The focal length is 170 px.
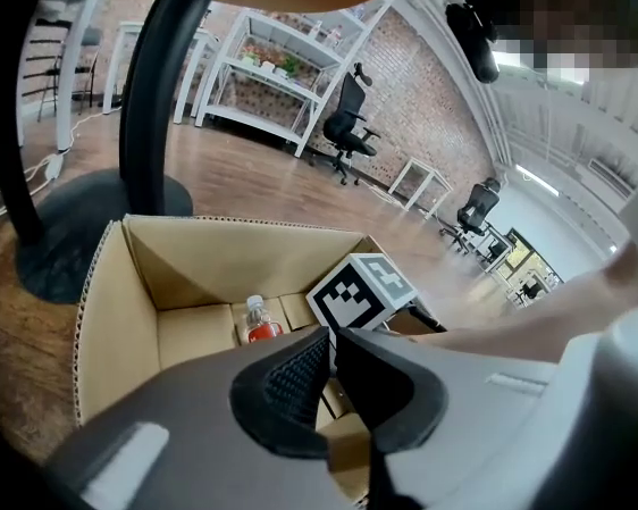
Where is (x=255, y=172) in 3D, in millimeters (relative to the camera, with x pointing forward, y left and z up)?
(868, 360, 458)

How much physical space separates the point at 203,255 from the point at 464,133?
4.422 metres

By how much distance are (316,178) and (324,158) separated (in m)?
1.161

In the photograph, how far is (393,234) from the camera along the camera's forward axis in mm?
1182

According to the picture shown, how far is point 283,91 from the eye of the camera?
4.723ft

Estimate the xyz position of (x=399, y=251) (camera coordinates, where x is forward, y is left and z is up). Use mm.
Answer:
(992, -497, 17)

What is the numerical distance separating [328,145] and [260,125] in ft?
3.738

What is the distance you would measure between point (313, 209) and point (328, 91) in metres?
1.245

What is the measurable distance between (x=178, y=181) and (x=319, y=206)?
0.673 meters

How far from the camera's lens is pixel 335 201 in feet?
3.580

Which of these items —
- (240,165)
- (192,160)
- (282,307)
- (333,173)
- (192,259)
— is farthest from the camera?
(333,173)

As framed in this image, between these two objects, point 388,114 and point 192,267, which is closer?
point 192,267

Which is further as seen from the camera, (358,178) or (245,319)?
(358,178)

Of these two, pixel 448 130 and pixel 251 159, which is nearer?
pixel 251 159

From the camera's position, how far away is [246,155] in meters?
1.012

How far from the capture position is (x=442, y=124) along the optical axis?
2.061 m

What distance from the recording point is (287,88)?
4.562ft

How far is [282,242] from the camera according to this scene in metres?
0.275

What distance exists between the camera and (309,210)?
2.680ft

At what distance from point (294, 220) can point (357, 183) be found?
147.2cm

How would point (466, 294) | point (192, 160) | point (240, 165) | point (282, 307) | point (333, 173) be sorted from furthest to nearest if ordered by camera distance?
point (333, 173) > point (466, 294) > point (240, 165) > point (192, 160) > point (282, 307)

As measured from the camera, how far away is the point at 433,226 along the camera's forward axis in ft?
8.513

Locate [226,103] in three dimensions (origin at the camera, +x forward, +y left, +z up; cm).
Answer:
(138.5, 108.7, 166.6)
